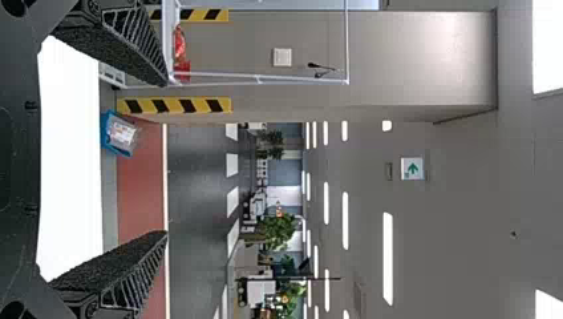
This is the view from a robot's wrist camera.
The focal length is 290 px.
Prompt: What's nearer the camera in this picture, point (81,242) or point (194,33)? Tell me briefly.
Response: It looks like point (81,242) is nearer.

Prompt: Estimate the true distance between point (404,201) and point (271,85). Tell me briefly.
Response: That's roughly 245 cm.

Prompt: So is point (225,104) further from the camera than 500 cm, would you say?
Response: Nope.

